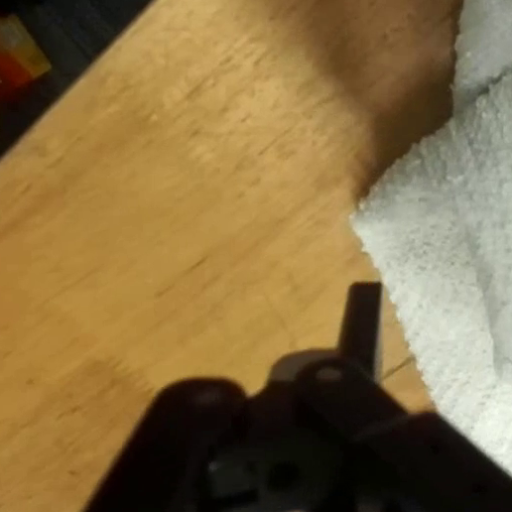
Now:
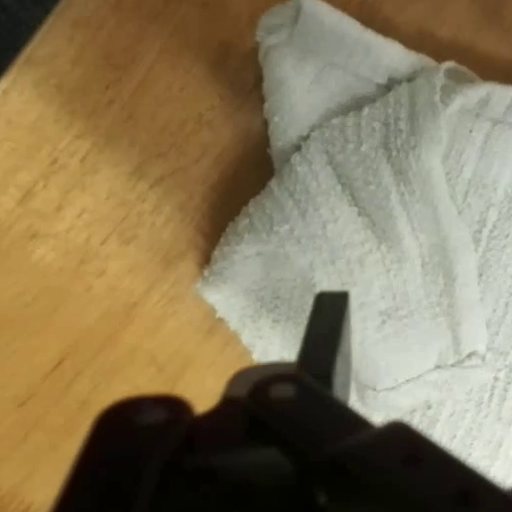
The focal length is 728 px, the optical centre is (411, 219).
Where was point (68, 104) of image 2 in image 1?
[253, 2]
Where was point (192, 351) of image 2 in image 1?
[328, 278]
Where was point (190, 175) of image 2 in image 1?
[362, 98]
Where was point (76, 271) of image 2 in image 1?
[231, 176]
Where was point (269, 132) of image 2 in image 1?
[456, 67]
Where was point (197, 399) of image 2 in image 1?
[325, 326]
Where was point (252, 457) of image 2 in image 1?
on the gripper
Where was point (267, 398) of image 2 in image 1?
on the gripper
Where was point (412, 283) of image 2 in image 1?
out of view
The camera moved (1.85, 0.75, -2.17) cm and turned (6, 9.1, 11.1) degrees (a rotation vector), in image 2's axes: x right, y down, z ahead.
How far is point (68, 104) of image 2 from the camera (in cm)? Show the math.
Same point in image 1: (253, 2)
Lens distortion: small
Corrected for the turn = (253, 2) rotated by (-6, -9.1, -11.1) degrees = (99, 120)
Parallax in x = 99 - 68 = 31 px
Pixels from centre = 99 - 411 = -312 px
Depth = (focal length * move right - pixels from centre * move ahead) / parallax = (728 * 1.85 - (-312) * (-2.17)) / 31 = (1346.8 - 677.04) / 31 = 669.76 / 31 = 21.6 cm
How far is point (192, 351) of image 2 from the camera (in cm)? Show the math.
Same point in image 1: (328, 278)
Lens distortion: small
Corrected for the turn = (328, 278) rotated by (-6, -9.1, -11.1) degrees = (227, 386)
Parallax in x = 227 - 192 = 35 px
Pixels from centre = 227 - 411 = -184 px
Depth = (focal length * move right - pixels from centre * move ahead) / parallax = (728 * 1.85 - (-184) * (-2.17)) / 35 = (1346.8 - 399.28) / 35 = 947.52 / 35 = 27.1 cm
